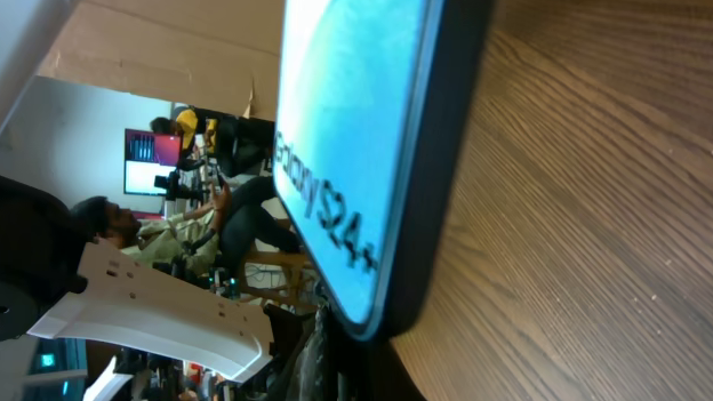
From the lens, the point at (445, 322) is about 0.373 m away.
In terms of distance to the camera, between the point at (304, 137) and the point at (211, 143) the larger belongs to the point at (211, 143).
The range from the camera to the point at (82, 94) is 3.259 m.
The estimated depth of the point at (255, 16) from the camera is 0.756 m.
The straight-line distance between the point at (509, 103) and the point at (445, 322) is 0.219 m.
The camera depth at the point at (638, 373) is 0.223 m.
Judging by eye, the point at (509, 103) is 0.326 m from the camera.
